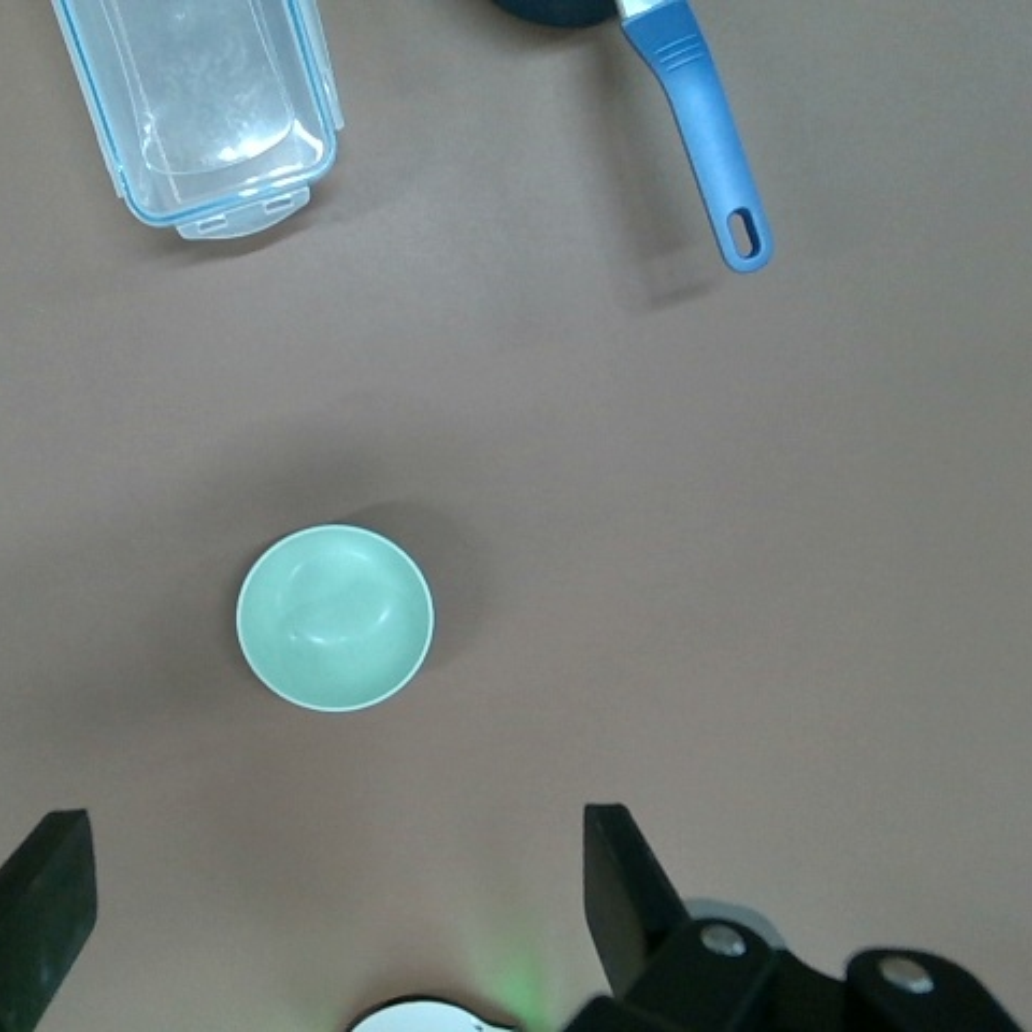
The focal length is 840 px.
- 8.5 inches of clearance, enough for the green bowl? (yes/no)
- Yes
